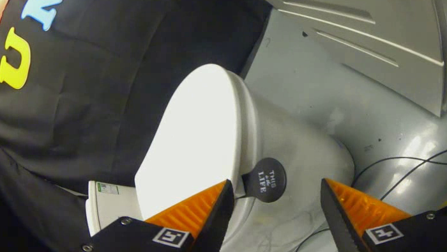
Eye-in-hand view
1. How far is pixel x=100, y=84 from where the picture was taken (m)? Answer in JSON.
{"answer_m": 0.859}
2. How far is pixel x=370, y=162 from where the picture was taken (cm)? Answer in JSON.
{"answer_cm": 43.1}
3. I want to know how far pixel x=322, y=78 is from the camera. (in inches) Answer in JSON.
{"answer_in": 23.8}
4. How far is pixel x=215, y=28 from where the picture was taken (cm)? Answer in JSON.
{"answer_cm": 97.0}
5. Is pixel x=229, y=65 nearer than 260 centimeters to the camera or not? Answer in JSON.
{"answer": true}
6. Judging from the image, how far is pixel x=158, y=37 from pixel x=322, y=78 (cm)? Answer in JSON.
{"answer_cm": 75.4}
